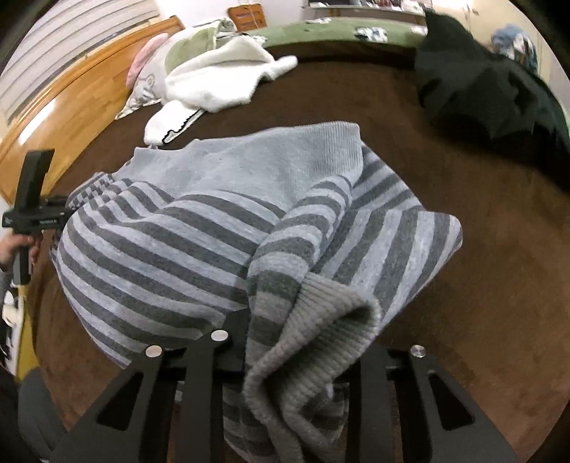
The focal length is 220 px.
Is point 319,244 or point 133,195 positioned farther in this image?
point 133,195

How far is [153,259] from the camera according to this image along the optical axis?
0.12 meters

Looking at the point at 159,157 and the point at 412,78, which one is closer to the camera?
the point at 159,157

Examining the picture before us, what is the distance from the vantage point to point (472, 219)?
0.15 metres

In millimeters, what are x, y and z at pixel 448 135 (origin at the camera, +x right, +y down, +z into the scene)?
(237, -146, 224)

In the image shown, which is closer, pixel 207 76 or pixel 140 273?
pixel 140 273

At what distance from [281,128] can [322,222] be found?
4.58 inches

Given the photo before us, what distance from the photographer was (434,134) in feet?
0.75

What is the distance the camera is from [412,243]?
0.353ft

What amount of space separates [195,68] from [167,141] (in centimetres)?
22.3

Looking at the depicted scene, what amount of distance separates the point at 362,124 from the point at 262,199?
20.8 centimetres

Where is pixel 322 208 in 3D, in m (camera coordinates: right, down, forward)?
(0.022, -0.017, 0.124)

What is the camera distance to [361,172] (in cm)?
16.7

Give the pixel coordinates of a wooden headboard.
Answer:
(71, 89)

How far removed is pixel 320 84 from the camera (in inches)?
14.81

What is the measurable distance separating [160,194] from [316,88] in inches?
14.25

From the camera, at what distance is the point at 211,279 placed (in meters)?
0.12

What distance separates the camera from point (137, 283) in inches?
4.37
